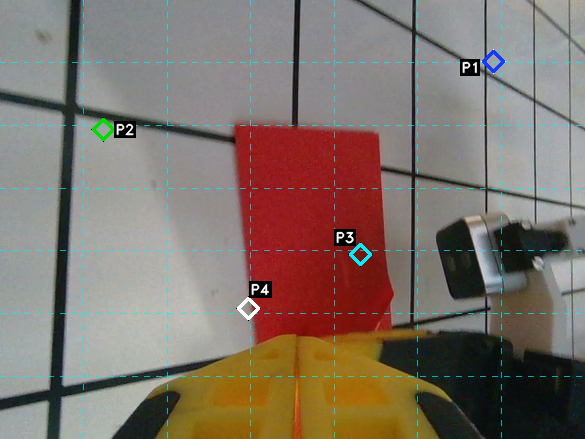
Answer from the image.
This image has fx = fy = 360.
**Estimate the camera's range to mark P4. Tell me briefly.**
It's 6.6 in away.

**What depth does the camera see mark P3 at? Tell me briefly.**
Roughly 8.4 in.

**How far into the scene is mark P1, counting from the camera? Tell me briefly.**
12.4 in or so.

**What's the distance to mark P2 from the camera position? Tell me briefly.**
5.3 in from the camera.

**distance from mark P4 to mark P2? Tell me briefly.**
Approximately 3.8 in.

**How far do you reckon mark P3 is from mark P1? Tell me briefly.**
About 9.2 in apart.

